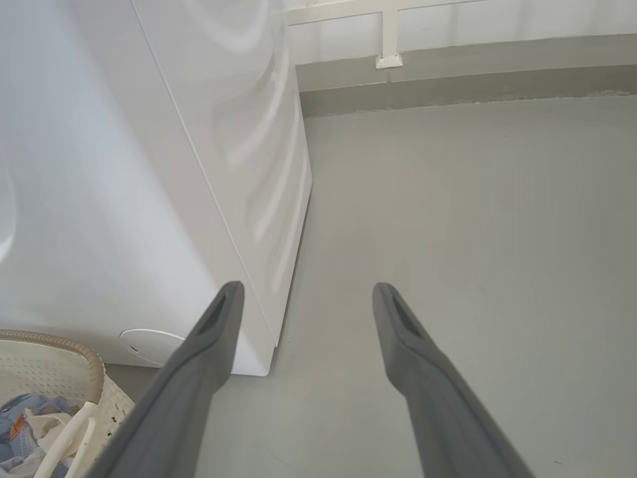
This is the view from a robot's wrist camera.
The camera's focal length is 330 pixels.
camera proximity the surface at (62,66) vs the surface at (62,143): The surface at (62,66)
the surface at (561,432) depth value: 31.4 cm
farther target (the surface at (459,127), the surface at (179,277)): The surface at (459,127)
Euclidean the surface at (62,143)–the surface at (367,413): 35.6 cm
camera depth of the surface at (367,413): 34.9 cm
Distance (the surface at (459,127), the surface at (62,66)): 74.9 cm
lens-to-surface at (529,452) distance: 30.6 cm
d(the surface at (529,452), the surface at (561,432)): 3.9 cm
